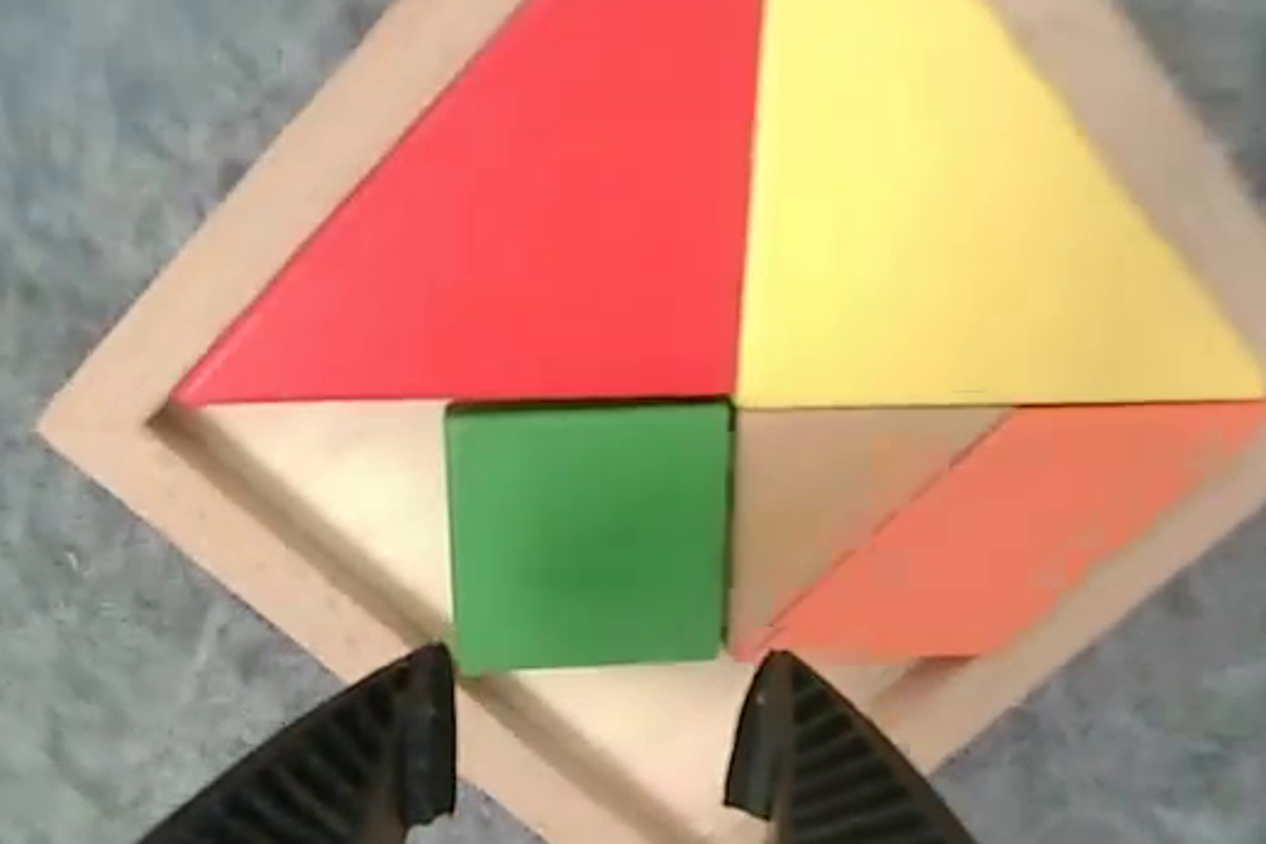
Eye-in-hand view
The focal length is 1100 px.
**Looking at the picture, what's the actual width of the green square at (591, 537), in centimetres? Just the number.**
3.6

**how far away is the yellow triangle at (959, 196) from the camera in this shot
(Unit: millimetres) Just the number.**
129

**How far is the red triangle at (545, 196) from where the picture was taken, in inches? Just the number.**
5.0

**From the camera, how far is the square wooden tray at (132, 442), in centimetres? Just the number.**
13.6

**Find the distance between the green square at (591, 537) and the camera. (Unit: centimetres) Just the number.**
14.2

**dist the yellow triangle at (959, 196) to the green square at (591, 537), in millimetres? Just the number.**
60

